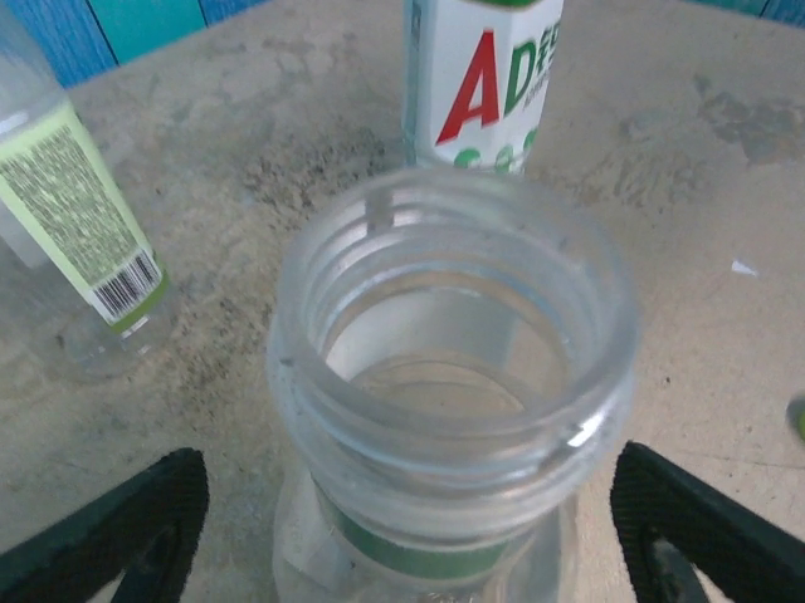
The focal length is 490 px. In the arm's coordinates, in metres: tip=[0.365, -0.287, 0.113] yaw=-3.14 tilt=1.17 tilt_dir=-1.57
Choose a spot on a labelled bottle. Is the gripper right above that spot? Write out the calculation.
Labelled bottle: pixel (479, 53)
Spot straight below the gripper: (411, 579)
Gap right in the image ≈ 0.028 m
Gap up in the image ≈ 0.154 m
Image right, in the arm's axes = (cos(yaw), sin(yaw)) = (cos(-3.14), sin(-3.14)) = (-1.000, -0.002)
Image up, in the arm's axes = (-sin(yaw), cos(yaw)) = (0.002, -1.000)
Move = gap right × image right + gap up × image up = 0.028 × (-1.000, -0.002) + 0.154 × (0.002, -1.000) = (-0.028, -0.154) m
New position = tip + move = (0.365, -0.287) + (-0.028, -0.154) = (0.337, -0.441) m
Distance to move = √((-0.028)² + (-0.154)²) = 0.157 m
Lined up (within 0.02 m)? 0.157 ≥ 0.02, so no
